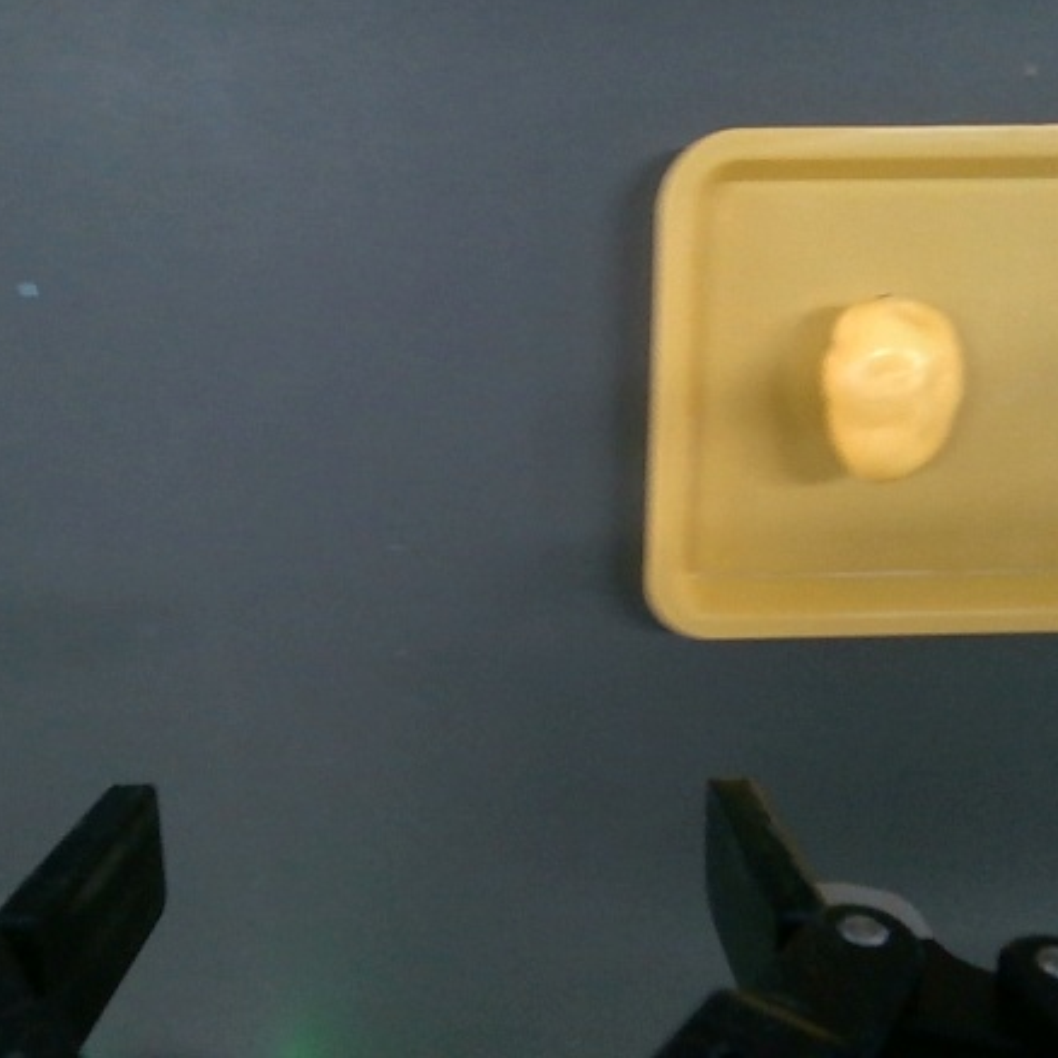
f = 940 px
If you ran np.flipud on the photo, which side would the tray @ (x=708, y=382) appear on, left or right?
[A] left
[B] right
B
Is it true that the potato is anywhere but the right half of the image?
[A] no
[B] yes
A
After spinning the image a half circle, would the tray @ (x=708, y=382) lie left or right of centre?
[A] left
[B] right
A
